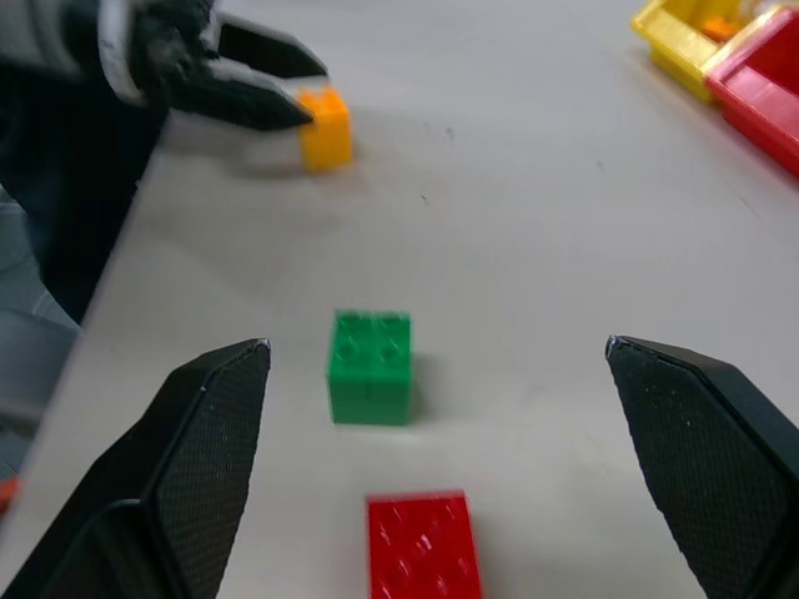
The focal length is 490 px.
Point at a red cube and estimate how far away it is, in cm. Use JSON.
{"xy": [422, 547], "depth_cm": 13.9}
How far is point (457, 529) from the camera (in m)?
0.142
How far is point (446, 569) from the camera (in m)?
0.135
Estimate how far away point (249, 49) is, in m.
0.315
